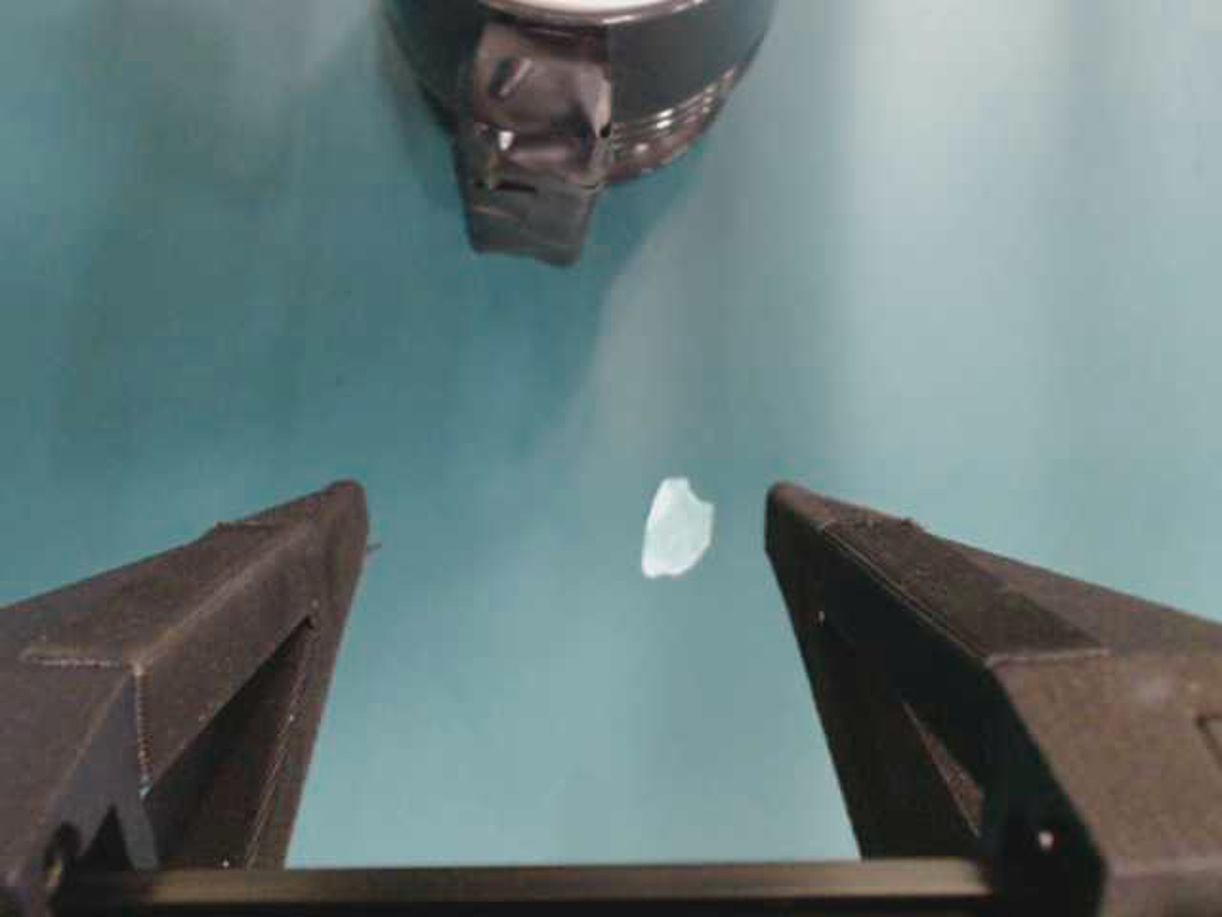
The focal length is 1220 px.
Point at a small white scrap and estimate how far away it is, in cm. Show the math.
Location: (680, 516)
Endpoints: (673, 575), (685, 478)
Size in pixels = sqrt((685 - 673)**2 + (575 - 478)**2) = 98 px
Real size ~ 1.8 cm
Distance = focal length * real size / size in pixels = 1220 * 1.8 / 98 = 22.4 cm
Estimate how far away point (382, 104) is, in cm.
23.9
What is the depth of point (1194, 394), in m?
0.235
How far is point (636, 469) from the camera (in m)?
0.228
